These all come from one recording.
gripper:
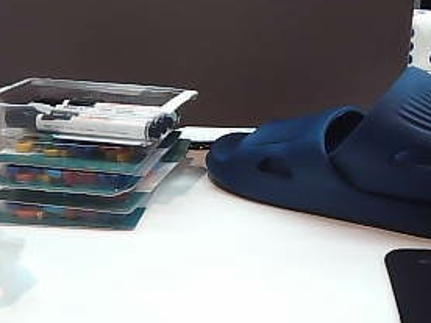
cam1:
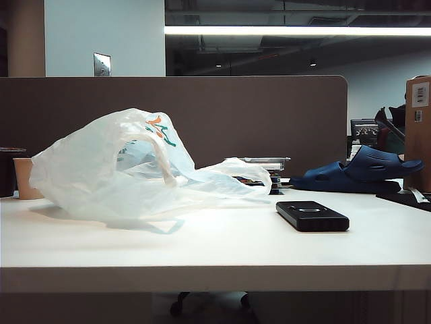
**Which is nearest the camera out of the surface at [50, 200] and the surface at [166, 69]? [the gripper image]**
The surface at [50, 200].

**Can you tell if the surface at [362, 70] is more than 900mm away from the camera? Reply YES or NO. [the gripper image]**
NO.

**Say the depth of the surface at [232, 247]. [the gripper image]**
552mm.

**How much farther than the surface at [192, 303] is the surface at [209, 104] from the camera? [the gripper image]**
303mm.

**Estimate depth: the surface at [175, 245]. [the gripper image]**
557mm.

